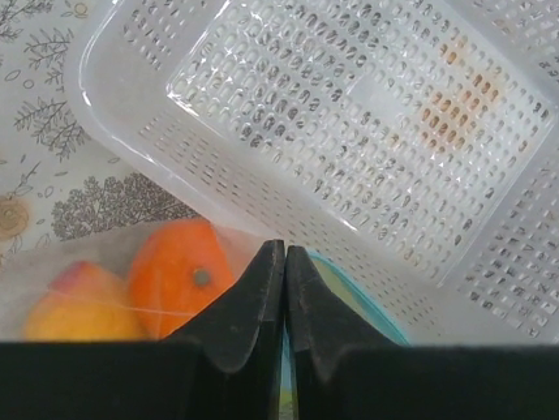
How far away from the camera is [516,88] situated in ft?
1.338

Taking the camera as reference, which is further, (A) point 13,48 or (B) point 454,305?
(B) point 454,305

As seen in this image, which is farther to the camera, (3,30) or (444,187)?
(444,187)

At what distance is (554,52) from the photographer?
37.1 cm

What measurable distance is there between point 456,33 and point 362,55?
0.081m

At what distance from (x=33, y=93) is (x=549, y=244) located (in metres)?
0.387

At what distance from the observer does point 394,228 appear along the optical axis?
0.406 m

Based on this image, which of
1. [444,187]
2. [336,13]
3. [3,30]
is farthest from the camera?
[444,187]

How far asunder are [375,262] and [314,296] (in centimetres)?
31.5

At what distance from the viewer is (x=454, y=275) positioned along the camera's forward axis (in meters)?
0.424

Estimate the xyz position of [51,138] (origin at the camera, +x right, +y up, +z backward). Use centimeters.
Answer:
(-15.7, 4.9, -35.3)

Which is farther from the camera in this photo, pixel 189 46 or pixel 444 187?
pixel 444 187

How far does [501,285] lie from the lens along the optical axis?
1.280 feet

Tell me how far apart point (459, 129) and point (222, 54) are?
0.195m

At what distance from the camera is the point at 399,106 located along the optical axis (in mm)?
390

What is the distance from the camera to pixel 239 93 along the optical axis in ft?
1.202

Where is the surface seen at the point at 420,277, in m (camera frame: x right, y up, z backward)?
(0.116, -0.055, -0.419)

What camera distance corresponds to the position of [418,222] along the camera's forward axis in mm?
409

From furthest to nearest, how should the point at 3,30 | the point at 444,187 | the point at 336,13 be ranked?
the point at 444,187
the point at 336,13
the point at 3,30

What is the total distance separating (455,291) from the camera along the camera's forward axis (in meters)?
0.420

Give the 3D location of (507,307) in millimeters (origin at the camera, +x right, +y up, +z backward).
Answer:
(168, -71, -374)

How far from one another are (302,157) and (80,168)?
6.28 inches

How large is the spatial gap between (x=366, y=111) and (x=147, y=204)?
0.177 metres
